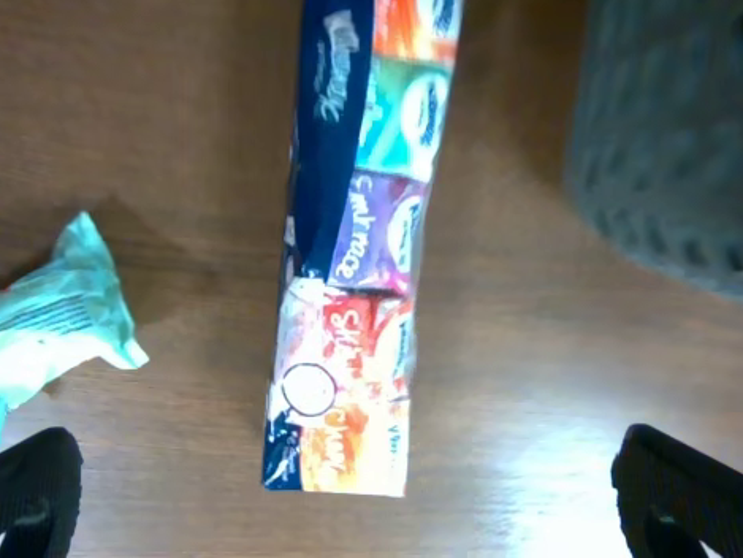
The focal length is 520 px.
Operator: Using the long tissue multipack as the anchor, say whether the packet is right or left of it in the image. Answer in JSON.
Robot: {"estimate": "left"}
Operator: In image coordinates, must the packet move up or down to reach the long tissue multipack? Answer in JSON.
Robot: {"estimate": "up"}
